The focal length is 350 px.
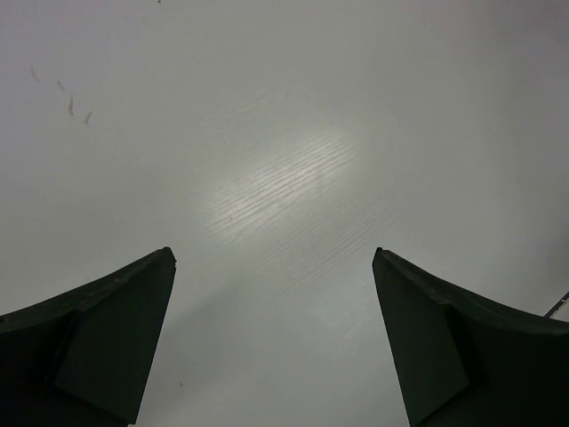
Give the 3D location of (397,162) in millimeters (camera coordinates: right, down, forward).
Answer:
(130, -61, 410)

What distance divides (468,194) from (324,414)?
308 mm

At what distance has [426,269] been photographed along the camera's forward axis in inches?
15.98

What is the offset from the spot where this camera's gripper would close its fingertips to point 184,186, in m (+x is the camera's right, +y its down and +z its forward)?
(-0.093, -0.045, 0.188)

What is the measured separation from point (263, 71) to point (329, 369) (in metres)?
0.322

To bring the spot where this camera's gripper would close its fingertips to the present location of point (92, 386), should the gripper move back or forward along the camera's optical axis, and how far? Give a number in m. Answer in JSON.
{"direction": "back", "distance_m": 0.061}

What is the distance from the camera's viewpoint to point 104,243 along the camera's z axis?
312mm

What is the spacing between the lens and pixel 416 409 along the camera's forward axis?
0.334 ft

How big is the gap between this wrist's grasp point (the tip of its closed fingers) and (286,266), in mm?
212

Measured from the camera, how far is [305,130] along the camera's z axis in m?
0.380

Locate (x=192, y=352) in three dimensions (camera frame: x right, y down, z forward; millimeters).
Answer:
(-89, 129, 324)

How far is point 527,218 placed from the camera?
18.09 inches

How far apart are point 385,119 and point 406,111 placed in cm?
3.3

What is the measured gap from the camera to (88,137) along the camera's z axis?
0.317 meters

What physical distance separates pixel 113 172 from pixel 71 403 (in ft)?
0.908

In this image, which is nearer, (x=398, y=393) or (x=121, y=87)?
(x=121, y=87)

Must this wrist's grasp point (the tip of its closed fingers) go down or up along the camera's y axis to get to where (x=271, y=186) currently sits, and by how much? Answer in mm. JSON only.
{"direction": "up", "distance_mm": 47}

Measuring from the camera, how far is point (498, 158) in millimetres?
455

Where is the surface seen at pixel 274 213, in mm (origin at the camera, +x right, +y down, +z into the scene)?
(-14, 0, 360)

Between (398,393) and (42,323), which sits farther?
(398,393)

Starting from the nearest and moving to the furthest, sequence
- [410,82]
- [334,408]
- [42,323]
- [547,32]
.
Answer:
[42,323], [334,408], [410,82], [547,32]

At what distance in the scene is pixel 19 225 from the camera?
0.966 feet

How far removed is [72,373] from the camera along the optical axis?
0.265 feet

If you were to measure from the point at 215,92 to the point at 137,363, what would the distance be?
298 mm

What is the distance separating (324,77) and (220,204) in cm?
18.6

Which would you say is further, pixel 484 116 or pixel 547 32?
pixel 547 32

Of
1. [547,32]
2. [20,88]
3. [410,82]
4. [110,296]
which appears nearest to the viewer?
[110,296]
